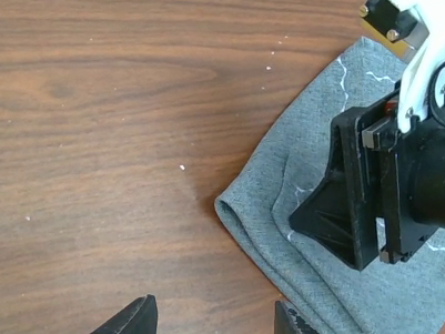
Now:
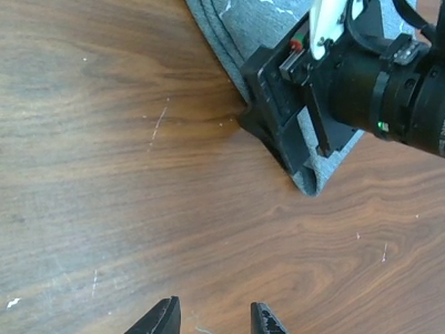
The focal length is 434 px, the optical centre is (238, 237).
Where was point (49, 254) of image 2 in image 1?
out of view
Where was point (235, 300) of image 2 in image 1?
out of view
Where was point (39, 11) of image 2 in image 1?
[87, 288]
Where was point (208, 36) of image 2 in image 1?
[254, 261]
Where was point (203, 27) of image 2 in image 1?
[248, 254]
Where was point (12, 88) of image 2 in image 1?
out of view
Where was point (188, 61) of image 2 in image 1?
[235, 289]
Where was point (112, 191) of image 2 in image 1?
out of view
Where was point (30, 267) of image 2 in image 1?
out of view
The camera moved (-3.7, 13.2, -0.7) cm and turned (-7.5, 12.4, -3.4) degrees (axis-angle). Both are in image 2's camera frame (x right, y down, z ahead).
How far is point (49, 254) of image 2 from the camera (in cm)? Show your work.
Same point in image 1: out of view, so can't triangulate
Estimated depth ≈ 28.9 cm
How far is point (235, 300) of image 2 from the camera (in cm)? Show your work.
Same point in image 1: out of view, so can't triangulate
Estimated depth ≈ 39.6 cm
